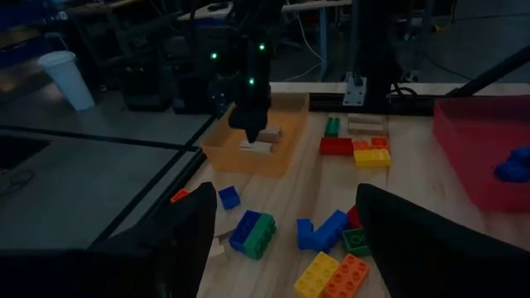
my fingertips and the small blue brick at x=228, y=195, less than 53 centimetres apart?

Yep.

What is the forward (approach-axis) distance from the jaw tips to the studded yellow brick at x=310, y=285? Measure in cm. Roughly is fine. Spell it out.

Seventeen centimetres.

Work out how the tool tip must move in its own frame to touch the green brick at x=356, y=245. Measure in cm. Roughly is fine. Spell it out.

Right: twelve centimetres, down: twenty centimetres, forward: twenty-one centimetres.

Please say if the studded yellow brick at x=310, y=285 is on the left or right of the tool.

Right.

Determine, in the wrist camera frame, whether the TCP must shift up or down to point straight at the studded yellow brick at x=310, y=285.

Down.

